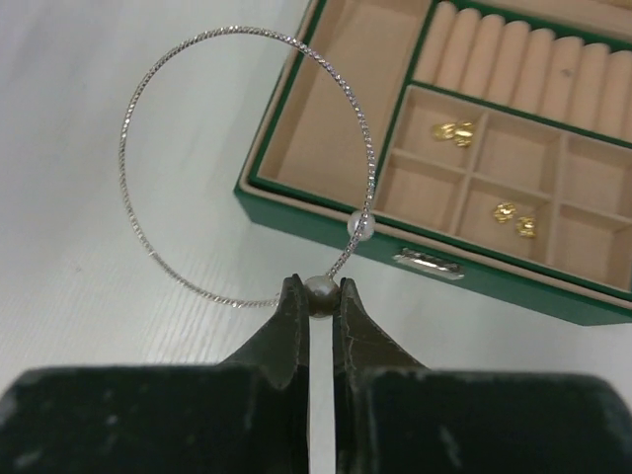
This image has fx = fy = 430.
How far is the surface at <576, 261> from where the picture was taken (centimeters)?
roughly 23.1 cm
Say the depth of the open green box at <505, 286>. (Unit: centimeters)
roughly 23.8 cm
What distance separates the surface at <450, 224> from the small pale bead at <320, 289> (centimeters)?
roughly 12.2 cm
What's the camera depth reading for the surface at <366, 22> (centimeters)?
roughly 27.7 cm
